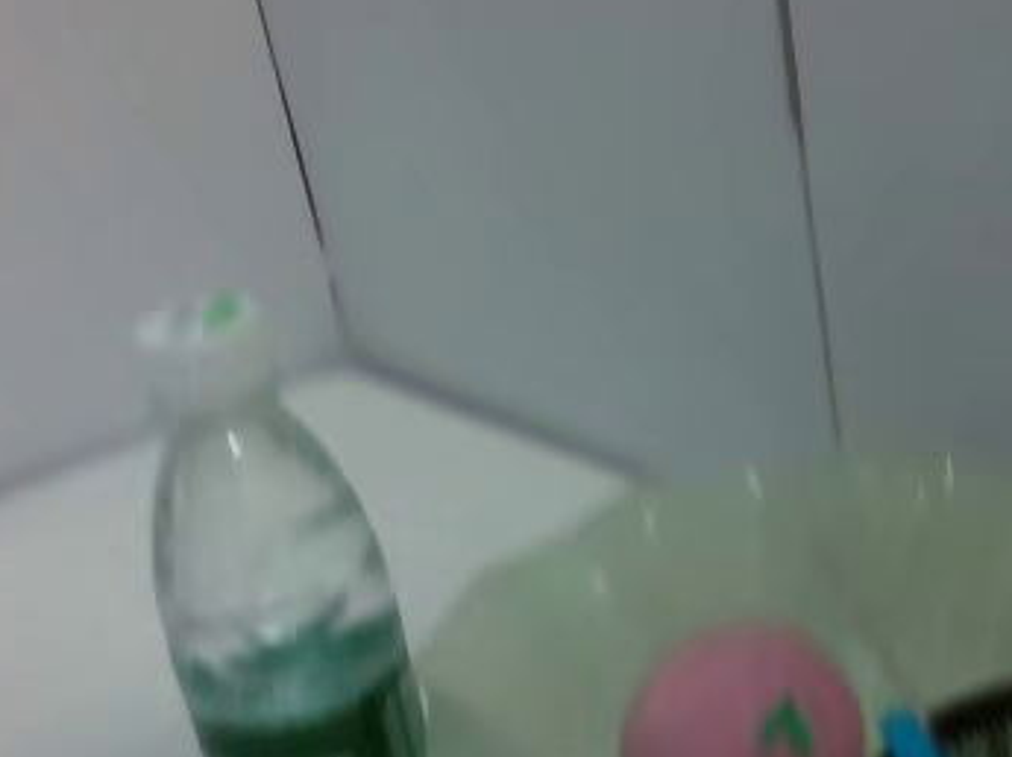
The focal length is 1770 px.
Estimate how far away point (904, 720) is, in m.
0.331
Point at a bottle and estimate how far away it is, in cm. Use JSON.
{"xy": [274, 591], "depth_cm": 43.6}
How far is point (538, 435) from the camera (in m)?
0.809
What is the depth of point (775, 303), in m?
0.627
